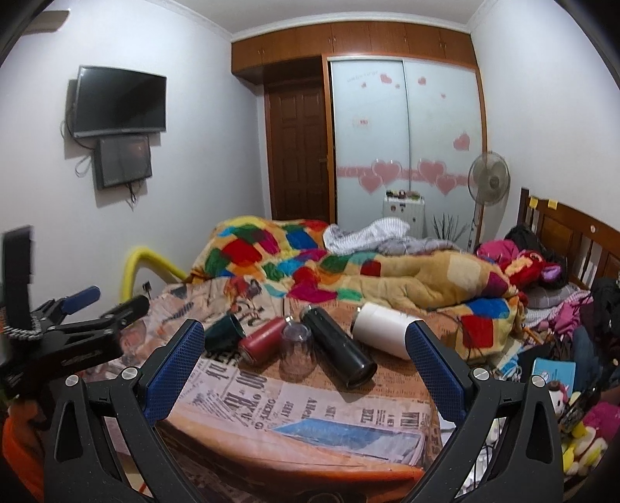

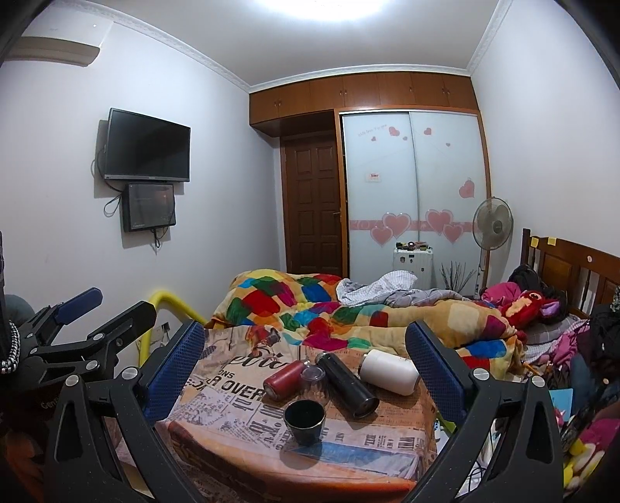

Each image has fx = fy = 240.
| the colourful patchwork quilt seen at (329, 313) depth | 1082mm |
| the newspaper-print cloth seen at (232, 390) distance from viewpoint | 524mm |
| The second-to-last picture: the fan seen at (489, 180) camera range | 1312mm |
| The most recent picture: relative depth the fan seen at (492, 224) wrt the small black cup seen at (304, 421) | 1043mm |
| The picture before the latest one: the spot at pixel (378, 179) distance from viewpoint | 2094mm |
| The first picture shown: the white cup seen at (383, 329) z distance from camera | 409mm |
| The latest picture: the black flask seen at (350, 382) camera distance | 452mm |
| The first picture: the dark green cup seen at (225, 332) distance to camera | 457mm |
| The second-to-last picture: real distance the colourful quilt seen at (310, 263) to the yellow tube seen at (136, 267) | 1143mm |
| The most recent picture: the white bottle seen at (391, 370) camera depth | 455mm |
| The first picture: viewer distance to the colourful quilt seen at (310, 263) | 992mm |
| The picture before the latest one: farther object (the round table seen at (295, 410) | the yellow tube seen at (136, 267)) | The yellow tube |
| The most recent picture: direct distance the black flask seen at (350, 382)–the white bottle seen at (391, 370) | 96mm |
